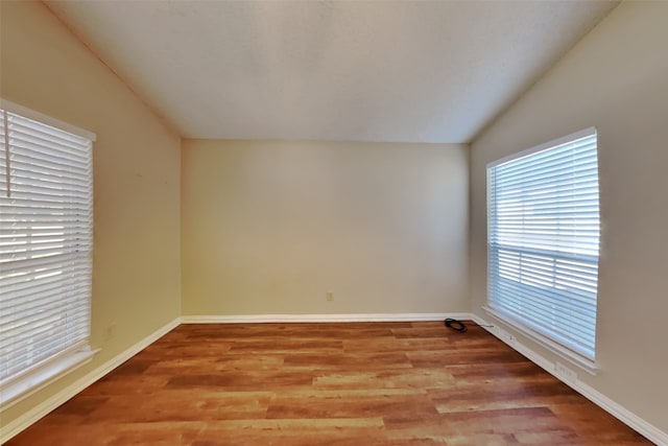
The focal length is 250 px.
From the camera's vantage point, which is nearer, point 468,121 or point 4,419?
point 4,419

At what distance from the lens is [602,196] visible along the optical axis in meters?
1.77

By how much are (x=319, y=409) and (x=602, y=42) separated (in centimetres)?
320

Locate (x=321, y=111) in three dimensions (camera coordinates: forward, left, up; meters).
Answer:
(2.64, 0.12, 1.16)

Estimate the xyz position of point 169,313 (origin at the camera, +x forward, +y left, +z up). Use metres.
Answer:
(2.97, 1.92, -1.06)

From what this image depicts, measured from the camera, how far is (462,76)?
2.19m

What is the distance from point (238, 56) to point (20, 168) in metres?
1.60

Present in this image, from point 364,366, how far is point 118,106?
3160mm

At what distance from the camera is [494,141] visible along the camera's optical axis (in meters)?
2.88

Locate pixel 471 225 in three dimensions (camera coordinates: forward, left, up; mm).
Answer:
(3289, -1777, -27)

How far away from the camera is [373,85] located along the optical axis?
229 cm

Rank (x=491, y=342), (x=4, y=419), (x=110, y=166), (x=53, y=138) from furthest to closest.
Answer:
(x=491, y=342)
(x=110, y=166)
(x=53, y=138)
(x=4, y=419)

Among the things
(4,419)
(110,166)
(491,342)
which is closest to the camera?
(4,419)

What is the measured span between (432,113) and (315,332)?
273cm

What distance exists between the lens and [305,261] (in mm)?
3244

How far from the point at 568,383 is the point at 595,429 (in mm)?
463

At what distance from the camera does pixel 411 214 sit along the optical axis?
10.7 feet

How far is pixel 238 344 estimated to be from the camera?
266 cm

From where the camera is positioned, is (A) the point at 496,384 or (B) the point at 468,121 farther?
(B) the point at 468,121

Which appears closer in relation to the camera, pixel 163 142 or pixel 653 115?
pixel 653 115

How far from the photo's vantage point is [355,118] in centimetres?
277

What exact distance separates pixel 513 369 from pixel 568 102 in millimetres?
2263

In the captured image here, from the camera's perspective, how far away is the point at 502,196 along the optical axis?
112 inches
